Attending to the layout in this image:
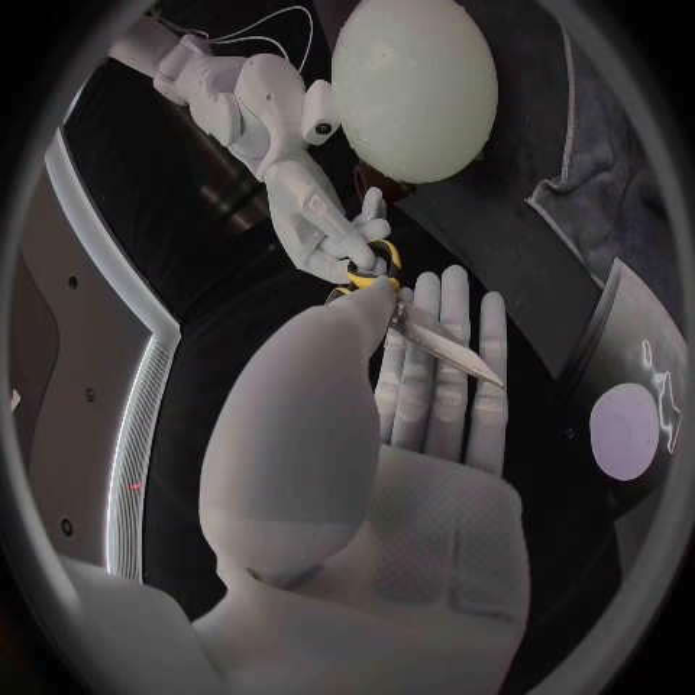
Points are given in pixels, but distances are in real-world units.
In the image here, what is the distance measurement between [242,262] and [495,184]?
1295 mm

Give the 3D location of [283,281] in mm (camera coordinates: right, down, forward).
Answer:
(-349, -265, 977)

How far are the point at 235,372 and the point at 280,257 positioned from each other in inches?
23.48

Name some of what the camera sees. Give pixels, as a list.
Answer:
- blades (442, 338)
- dark packet (637, 377)

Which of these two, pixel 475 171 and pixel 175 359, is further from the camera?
pixel 175 359

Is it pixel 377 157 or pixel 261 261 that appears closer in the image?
pixel 377 157

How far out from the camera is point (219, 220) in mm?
899

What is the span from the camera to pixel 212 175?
2.441 ft

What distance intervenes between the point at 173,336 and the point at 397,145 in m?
1.594

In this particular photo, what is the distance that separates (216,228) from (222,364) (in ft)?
2.098

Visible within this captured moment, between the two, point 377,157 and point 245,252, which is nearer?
point 377,157

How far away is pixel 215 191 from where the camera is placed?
0.799m

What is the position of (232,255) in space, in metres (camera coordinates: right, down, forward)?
(-0.727, -0.443, 1.048)

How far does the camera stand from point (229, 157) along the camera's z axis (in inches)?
28.70

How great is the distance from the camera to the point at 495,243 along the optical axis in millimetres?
210

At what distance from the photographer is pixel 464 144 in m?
0.120

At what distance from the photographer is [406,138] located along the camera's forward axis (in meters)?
0.122

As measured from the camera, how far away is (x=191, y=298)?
1.074 m
